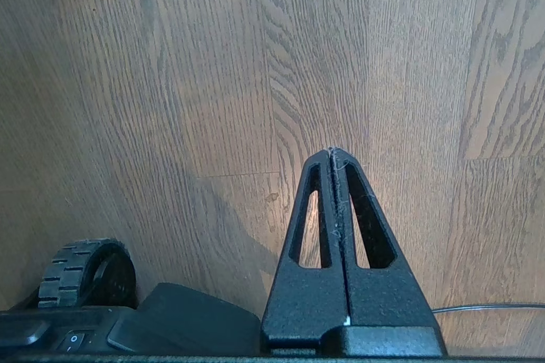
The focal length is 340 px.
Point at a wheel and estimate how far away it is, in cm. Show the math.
Location: (89, 274)
Edge pixels: (44, 273), (134, 272)
Span in the image = sqrt((134 - 44)^2 + (273 - 272)^2) = 90 px
Real span: about 12.0 cm
Distance from the camera = focal length * real span / span in the image = 340 * 12.0 / 90 = 45.3 cm
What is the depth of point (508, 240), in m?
0.51
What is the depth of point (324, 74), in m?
0.42
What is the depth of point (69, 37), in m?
0.41
